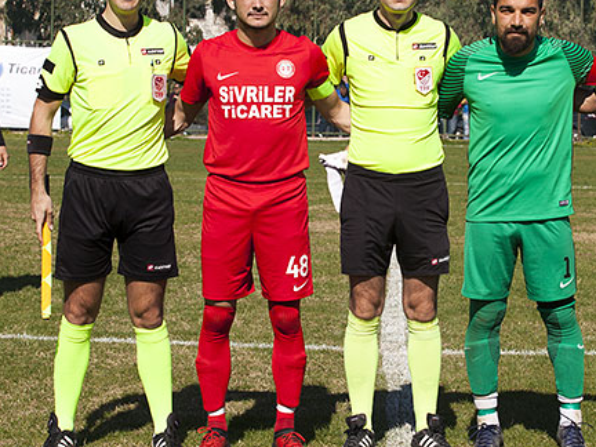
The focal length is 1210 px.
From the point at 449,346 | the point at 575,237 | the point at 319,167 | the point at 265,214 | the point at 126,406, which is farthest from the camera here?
the point at 319,167

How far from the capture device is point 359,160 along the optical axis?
5.33 metres

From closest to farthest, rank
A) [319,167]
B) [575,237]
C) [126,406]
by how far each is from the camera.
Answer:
1. [126,406]
2. [575,237]
3. [319,167]

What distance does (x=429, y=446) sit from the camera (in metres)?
5.35

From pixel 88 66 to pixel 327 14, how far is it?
2633 centimetres

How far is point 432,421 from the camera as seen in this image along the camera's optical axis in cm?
547

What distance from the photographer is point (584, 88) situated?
18.0 feet

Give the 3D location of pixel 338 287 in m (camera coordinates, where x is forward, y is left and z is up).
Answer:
(9.59, -0.32, -0.51)

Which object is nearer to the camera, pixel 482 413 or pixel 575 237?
pixel 482 413

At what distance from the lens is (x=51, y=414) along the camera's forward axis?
5.63 metres

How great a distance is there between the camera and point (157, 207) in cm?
537

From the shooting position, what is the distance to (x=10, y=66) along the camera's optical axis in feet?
92.7

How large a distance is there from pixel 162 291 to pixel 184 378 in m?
1.42

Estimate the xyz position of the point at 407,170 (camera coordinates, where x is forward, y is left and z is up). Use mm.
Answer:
(5269, -478, 231)

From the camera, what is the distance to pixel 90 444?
5540 millimetres

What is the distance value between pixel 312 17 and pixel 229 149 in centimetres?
2650

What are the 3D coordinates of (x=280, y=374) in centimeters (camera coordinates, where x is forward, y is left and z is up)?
(548, 8, -68)

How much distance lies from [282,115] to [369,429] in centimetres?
148

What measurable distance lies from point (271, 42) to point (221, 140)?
48cm

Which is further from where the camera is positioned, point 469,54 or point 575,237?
point 575,237

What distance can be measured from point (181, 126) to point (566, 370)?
207 cm

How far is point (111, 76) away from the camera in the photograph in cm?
529

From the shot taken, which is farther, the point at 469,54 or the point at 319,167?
the point at 319,167
